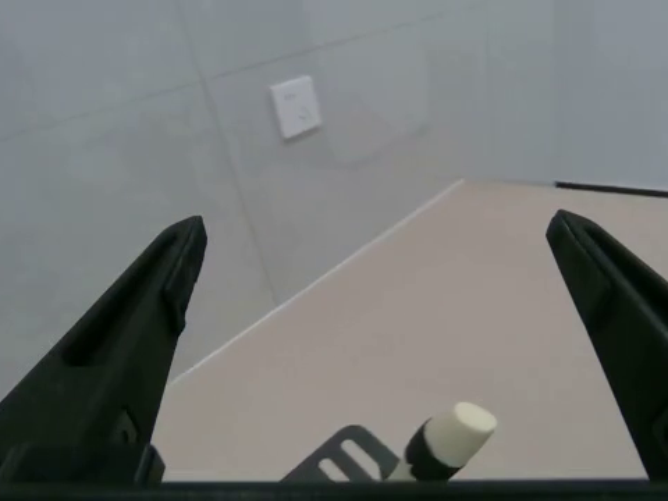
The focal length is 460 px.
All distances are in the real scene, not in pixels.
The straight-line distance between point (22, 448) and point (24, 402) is 1.0 cm.
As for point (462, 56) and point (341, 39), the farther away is point (462, 56).
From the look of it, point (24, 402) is 7.3 cm from the camera.
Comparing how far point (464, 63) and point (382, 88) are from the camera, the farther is point (464, 63).
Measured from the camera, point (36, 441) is 6.6 cm away.
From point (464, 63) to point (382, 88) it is 34.7 cm.
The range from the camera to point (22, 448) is 6.5 cm.
